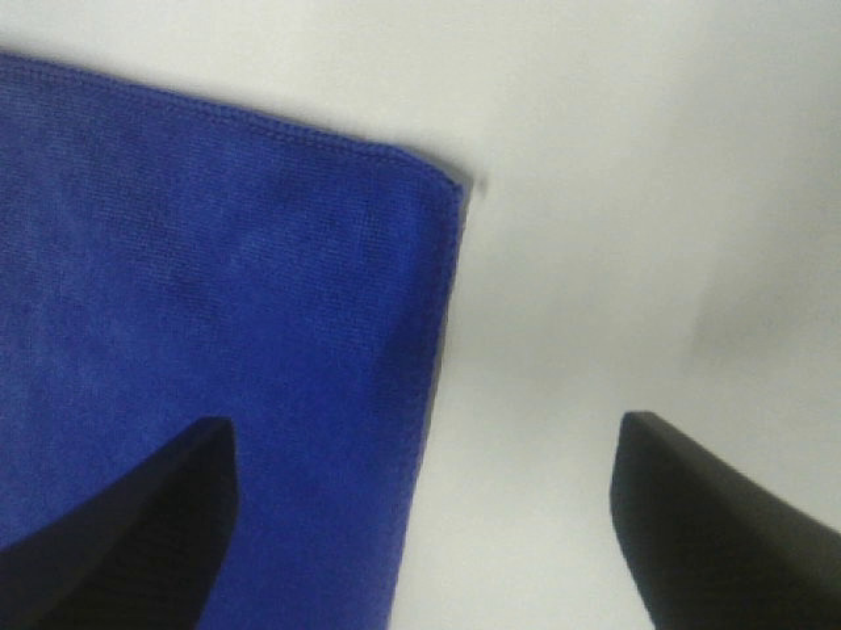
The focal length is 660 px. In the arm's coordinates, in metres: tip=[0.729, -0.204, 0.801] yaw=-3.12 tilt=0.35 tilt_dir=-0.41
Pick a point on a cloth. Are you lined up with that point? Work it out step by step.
Cloth: pixel (208, 259)
Where the gripper would land: (483, 367)
Gap right in the image ≈ -0.078 m
Gap up in the image ≈ 0.025 m
Image right, in the arm's axes = (cos(yaw), sin(yaw)) = (cos(-3.12), sin(-3.12)) = (-1.000, -0.022)
Image up, in the arm's axes = (-sin(yaw), cos(yaw)) = (0.022, -1.000)
Move = gap right * image right + gap up * image up = -0.078 * (-1.000, -0.022) + 0.025 * (0.022, -1.000) = (0.079, -0.023) m
Goal = tip + move = (0.729, -0.204) + (0.079, -0.023) = (0.808, -0.227) m
Distance to move = sqrt(0.079^2 + (-0.023)^2) = 0.082 m
Lined up (within 0.02 m)? 0.082 >= 0.02, so no
